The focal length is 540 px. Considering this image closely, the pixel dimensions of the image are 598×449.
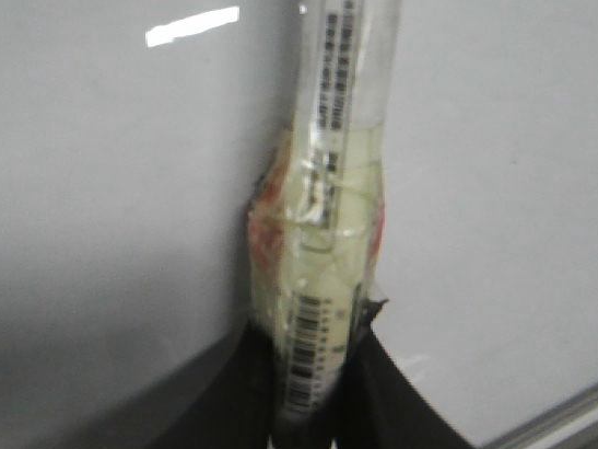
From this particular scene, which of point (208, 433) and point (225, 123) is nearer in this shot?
point (208, 433)

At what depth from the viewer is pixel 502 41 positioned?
12.1 cm

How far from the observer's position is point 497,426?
0.573 feet

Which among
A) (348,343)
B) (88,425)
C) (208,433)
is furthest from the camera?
(88,425)

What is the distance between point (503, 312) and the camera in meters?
0.155

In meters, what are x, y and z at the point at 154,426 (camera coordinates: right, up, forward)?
(-0.033, -0.046, 0.126)

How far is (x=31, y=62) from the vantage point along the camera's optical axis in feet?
0.297

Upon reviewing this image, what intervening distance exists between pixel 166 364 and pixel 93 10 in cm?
7.3

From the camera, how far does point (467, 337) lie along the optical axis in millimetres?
154

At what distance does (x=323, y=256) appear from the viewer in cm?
8.6

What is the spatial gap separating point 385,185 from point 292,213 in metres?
0.045

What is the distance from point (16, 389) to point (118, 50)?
0.070 metres

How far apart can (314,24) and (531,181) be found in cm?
8.7

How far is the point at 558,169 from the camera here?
14.1cm

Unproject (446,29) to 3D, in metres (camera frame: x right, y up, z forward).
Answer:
(0.032, 0.042, 0.115)

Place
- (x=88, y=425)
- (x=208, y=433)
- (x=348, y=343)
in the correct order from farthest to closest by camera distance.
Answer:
1. (x=88, y=425)
2. (x=348, y=343)
3. (x=208, y=433)

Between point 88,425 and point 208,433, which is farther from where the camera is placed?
point 88,425

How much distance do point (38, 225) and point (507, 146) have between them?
0.106m

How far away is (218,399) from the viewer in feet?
0.270

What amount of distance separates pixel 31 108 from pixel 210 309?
54 mm

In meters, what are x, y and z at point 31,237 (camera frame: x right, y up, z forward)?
(-0.049, -0.002, 0.102)

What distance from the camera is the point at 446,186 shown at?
13.1 centimetres

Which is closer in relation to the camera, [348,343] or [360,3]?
[360,3]
